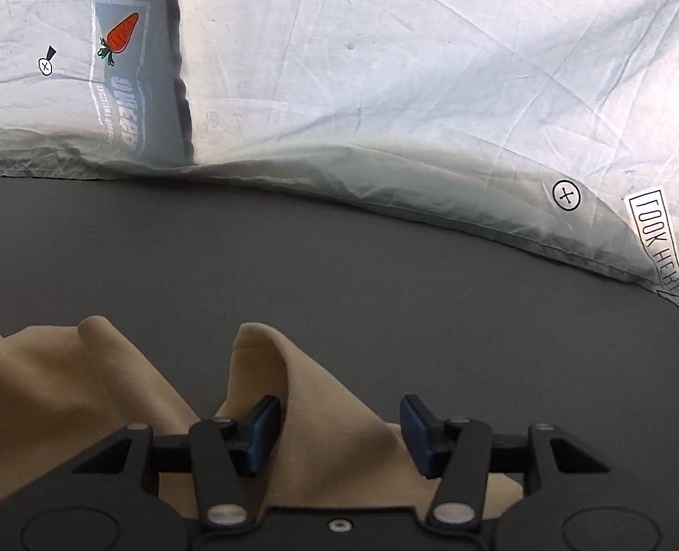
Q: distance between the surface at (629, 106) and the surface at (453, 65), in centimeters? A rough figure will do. They're about 15 cm apart.
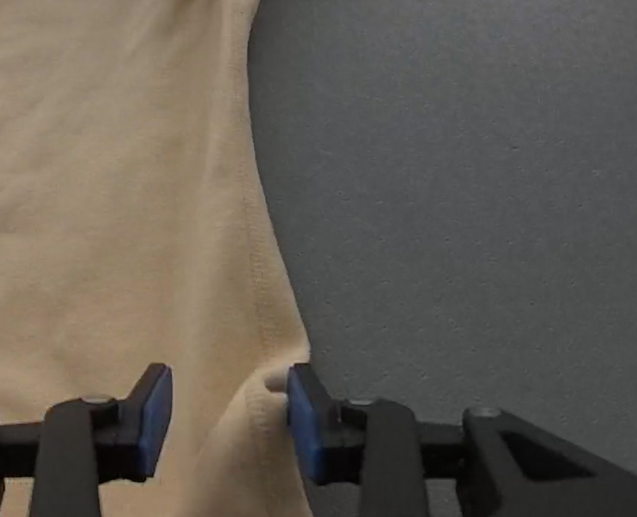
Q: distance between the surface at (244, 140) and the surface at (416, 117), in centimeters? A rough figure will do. They're about 9 cm apart.
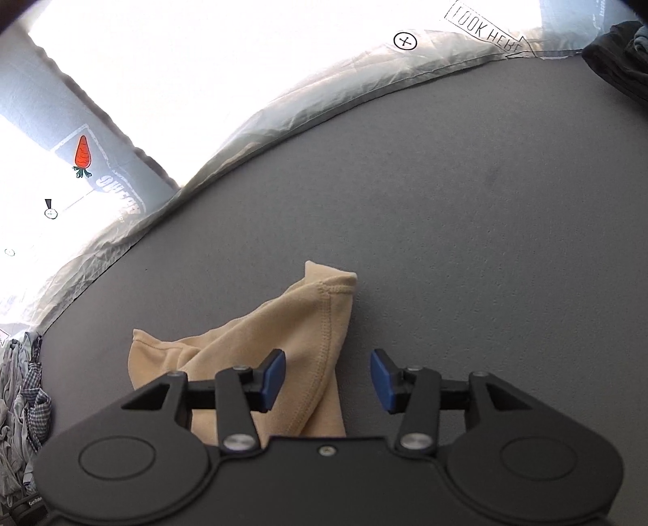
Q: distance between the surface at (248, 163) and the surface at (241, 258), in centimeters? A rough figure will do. They're about 15 cm apart.
